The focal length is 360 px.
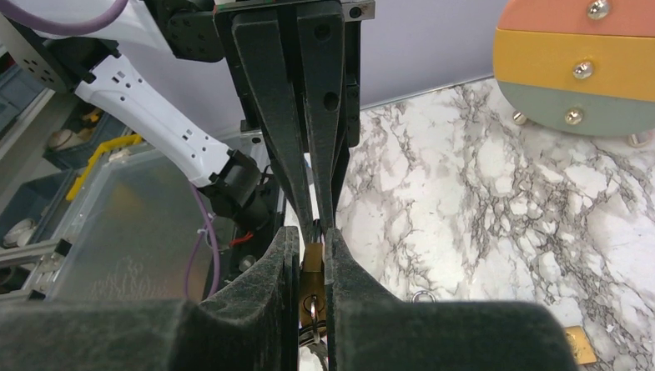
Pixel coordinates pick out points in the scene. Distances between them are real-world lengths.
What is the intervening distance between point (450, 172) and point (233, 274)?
0.382 m

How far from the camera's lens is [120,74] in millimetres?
441

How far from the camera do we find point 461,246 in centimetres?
48.8

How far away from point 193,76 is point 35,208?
2.205 metres

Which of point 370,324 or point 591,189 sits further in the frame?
point 591,189

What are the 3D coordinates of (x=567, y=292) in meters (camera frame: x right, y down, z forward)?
(0.276, 0.123, 0.410)

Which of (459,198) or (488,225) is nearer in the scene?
(488,225)

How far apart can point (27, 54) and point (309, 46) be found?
1.283 feet

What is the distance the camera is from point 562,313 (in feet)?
1.308

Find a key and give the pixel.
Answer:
(310, 307)

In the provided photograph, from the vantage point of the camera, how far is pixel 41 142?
244.1 cm

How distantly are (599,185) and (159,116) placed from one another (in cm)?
58.8

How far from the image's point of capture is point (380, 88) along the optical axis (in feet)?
2.526

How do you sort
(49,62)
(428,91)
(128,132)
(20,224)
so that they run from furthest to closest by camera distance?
(128,132), (20,224), (428,91), (49,62)

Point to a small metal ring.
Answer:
[423,297]

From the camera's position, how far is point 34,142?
2.394 metres

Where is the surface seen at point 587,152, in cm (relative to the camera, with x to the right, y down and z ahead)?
(37.2, -4.7, 51.2)

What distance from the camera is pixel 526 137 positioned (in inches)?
22.16

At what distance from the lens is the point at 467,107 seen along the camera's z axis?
0.647 m
